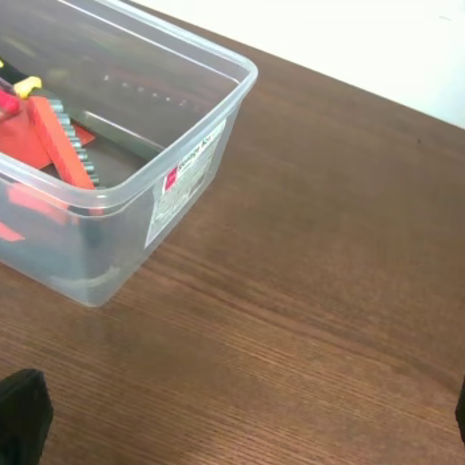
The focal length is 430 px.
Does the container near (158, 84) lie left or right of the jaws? Horizontally, the container near (158, 84) is offset from the gripper to the left.
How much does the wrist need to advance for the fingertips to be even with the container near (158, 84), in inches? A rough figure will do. The forward distance from the fingertips along the tool axis to the container near (158, 84) is 11 in.
